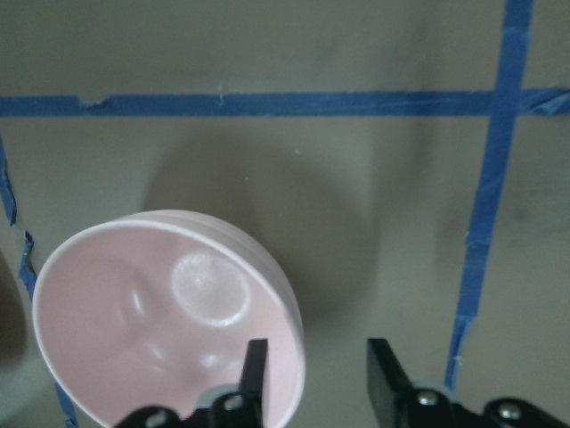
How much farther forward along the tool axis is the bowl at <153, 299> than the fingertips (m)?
About 0.073 m.
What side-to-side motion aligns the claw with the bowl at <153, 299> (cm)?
I'd say 8.8 cm left.
